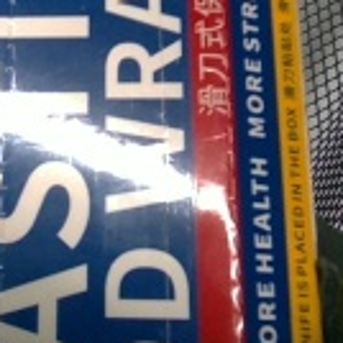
the box at pixel (103, 216) z distance from camera ... 7.3 cm
distant one of the spot at pixel (152, 24), the spot at pixel (341, 165) ... The spot at pixel (341, 165)
the spot at pixel (101, 98) → the spot at pixel (121, 221) length ... 1.7 cm
the spot at pixel (101, 98) depth from viewpoint ... 7.6 cm
